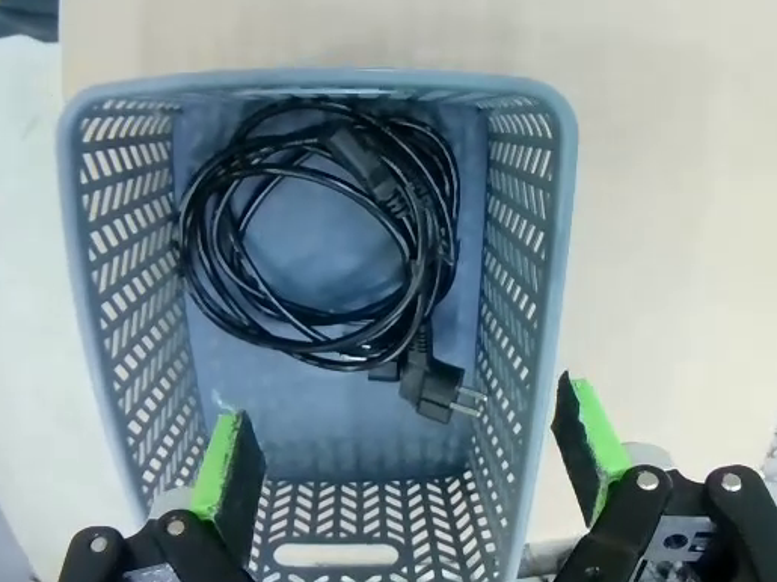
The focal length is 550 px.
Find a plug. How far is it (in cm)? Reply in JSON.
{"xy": [433, 389], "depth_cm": 34.7}
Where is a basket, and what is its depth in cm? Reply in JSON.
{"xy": [386, 499], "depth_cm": 39.3}
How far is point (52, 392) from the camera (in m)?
1.36
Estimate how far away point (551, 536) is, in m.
0.46
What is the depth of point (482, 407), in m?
0.36
